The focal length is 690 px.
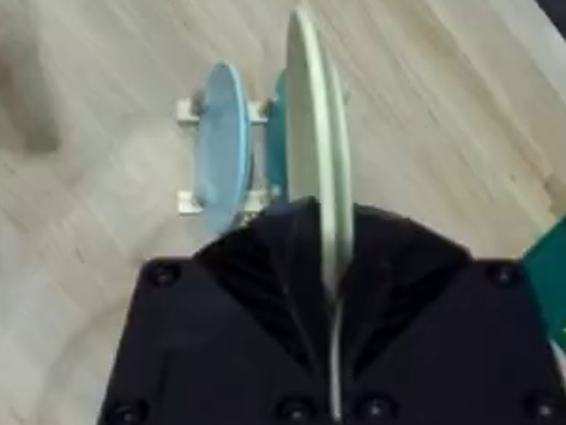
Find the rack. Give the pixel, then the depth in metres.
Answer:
(192, 200), 0.506 metres

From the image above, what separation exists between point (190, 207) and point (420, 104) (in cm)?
20.6

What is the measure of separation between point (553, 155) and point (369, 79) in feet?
0.571

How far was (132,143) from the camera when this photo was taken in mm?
518

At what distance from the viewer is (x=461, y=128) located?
1.848ft

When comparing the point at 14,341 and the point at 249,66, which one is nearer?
the point at 14,341

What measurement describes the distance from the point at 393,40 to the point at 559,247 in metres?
0.223

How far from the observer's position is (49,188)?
1.661 feet

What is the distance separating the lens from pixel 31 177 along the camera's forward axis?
0.504 meters

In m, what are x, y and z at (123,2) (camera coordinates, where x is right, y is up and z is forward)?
(-0.121, 0.160, 0.524)

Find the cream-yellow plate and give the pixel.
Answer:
(311, 108)

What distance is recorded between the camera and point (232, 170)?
42.9cm

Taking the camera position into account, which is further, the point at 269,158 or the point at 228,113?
the point at 269,158

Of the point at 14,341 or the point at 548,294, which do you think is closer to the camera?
the point at 14,341

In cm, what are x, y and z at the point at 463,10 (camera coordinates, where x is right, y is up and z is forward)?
(15.4, 17.3, 57.1)

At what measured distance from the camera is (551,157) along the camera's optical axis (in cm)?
57.5

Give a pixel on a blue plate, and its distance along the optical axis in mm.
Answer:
[220,145], 459 mm

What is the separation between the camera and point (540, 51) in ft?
1.905

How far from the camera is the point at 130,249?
0.513 metres

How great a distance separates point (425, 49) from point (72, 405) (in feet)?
1.260
